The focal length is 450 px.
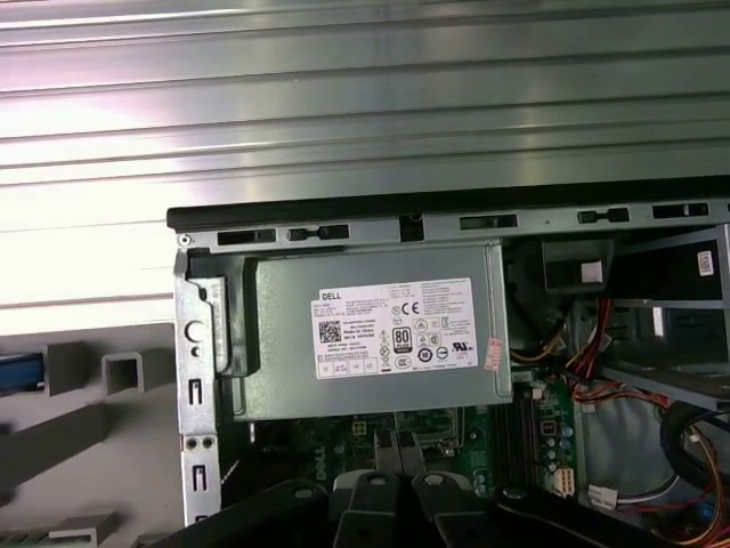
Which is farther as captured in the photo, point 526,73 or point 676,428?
point 526,73

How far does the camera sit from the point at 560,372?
33.1 cm

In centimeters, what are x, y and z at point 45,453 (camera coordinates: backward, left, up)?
(-29.1, 20.9, -11.3)

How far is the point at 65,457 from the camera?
316 millimetres

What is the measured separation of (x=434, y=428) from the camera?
0.351 metres

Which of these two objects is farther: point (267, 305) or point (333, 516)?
point (267, 305)

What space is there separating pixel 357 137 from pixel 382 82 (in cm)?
5.2

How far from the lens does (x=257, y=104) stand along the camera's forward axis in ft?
1.252

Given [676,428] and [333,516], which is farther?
[676,428]

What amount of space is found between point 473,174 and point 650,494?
0.297 metres

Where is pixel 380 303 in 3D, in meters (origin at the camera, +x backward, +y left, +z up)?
(-0.216, -0.007, -0.011)

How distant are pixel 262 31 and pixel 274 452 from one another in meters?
0.349

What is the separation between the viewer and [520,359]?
33.2 cm

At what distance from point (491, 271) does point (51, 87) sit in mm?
401

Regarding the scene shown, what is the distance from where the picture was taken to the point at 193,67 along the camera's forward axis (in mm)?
383

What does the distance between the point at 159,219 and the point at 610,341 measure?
0.381 metres

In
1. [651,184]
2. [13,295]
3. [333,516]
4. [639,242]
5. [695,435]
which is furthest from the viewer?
[13,295]

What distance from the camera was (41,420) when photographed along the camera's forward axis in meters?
0.359

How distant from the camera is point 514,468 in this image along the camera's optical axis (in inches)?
13.69

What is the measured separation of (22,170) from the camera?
379mm

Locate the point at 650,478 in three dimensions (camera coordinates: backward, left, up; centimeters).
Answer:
(-36.4, -23.3, -16.2)

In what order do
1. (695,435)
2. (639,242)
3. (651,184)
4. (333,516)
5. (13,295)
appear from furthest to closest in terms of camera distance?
1. (13,295)
2. (695,435)
3. (639,242)
4. (651,184)
5. (333,516)

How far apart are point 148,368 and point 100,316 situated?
7.9 cm
